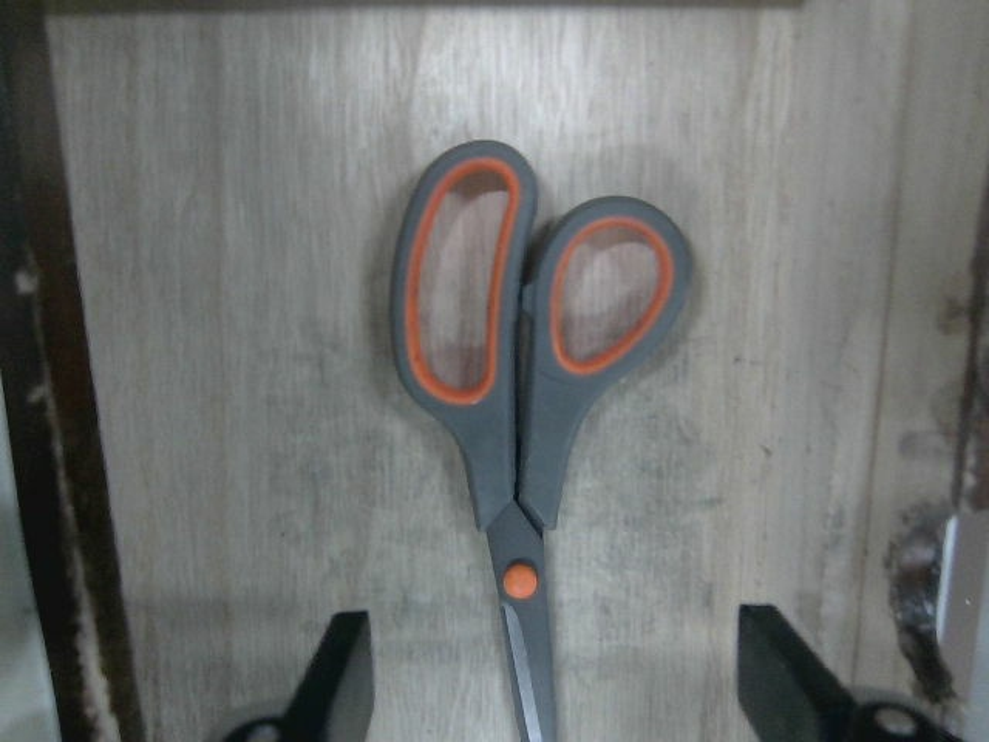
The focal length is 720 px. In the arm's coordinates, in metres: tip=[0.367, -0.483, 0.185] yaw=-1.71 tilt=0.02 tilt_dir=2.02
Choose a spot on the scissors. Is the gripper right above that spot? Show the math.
Scissors: pixel (518, 356)
Going straight down, the gripper lands at: (542, 550)
Gap right in the picture ~ -0.005 m
Gap up in the picture ~ 0.058 m
Picture right, in the arm's axes = (cos(yaw), sin(yaw)) = (cos(-1.71), sin(-1.71)) = (-0.139, -0.990)
Picture up, in the arm's axes = (-sin(yaw), cos(yaw)) = (0.990, -0.139)
Move = gap right * picture right + gap up * picture up = -0.005 * (-0.139, -0.990) + 0.058 * (0.990, -0.139) = (0.058, -0.003) m
Target = tip + move = (0.367, -0.483) + (0.058, -0.003) = (0.425, -0.486) m
Length of the move = sqrt(0.058**2 + (-0.003)**2) = 0.058 m
Lined up (within 0.02 m)? 0.058 >= 0.02, so no
